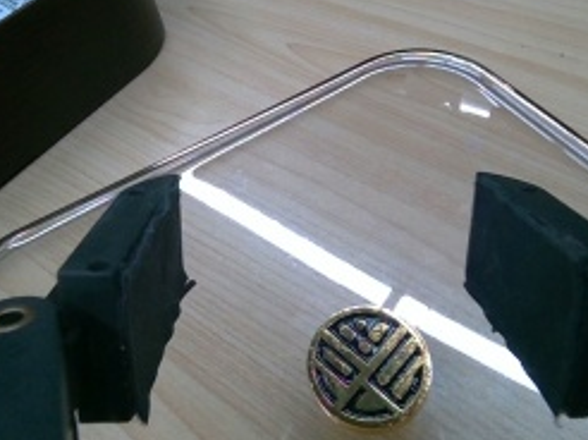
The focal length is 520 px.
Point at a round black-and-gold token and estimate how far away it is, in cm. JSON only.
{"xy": [369, 359], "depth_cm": 13.8}
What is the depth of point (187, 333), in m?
0.18
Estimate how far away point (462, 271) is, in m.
0.18
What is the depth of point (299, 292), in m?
0.19
